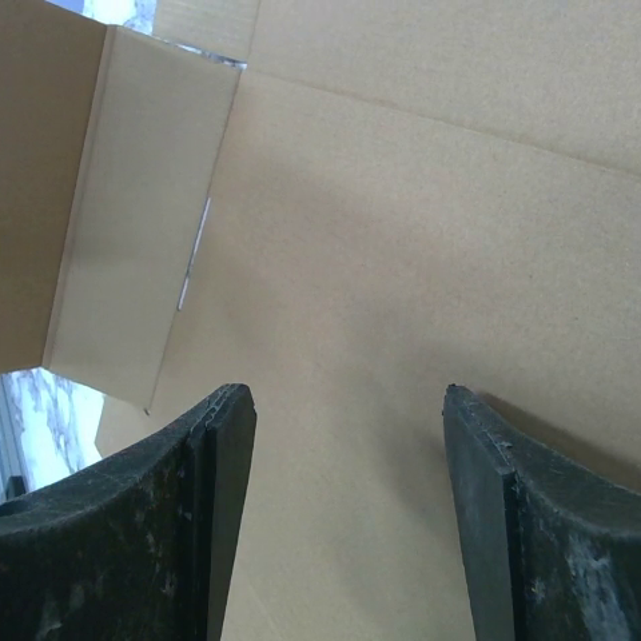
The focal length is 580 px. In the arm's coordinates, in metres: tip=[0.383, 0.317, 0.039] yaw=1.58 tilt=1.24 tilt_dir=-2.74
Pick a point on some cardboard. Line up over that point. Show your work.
Cardboard: at (79, 140)
Going straight down, the gripper lands at: (420, 401)
Error right in the picture: about -0.159 m
Error up in the picture: about 0.125 m
Picture right, in the arm's axes = (cos(yaw), sin(yaw)) = (cos(1.58), sin(1.58)) = (-0.009, 1.000)
Picture up, in the arm's axes = (-sin(yaw), cos(yaw)) = (-1.000, -0.009)
Move = error right * picture right + error up * picture up = -0.159 * (-0.009, 1.000) + 0.125 * (-1.000, -0.009) = (-0.124, -0.160) m
Goal = tip + move = (0.383, 0.317) + (-0.124, -0.160) = (0.259, 0.157) m
Length of the move = sqrt((-0.124)^2 + (-0.160)^2) = 0.202 m
Lined up before moving (within 0.02 m)? 0.202 >= 0.02, so no
